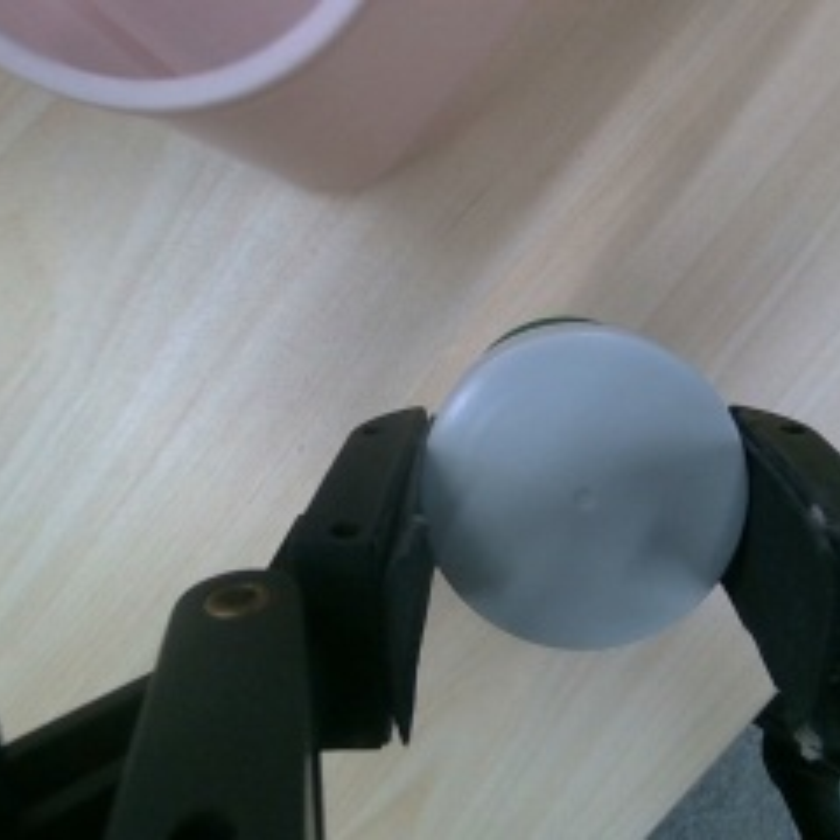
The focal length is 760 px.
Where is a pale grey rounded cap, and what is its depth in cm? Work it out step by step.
Location: (586, 484)
Edge pixels: (445, 402), (718, 573)
Size in the image = sqrt((718 - 445)**2 + (573 - 402)**2) = 322 px
True size ~ 4.0 cm
Distance from the camera = focal length * true size / size in the image = 760 * 4.0 / 322 = 9.4 cm
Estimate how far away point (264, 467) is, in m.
0.21
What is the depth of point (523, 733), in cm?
23.1
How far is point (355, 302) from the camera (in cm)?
20.3
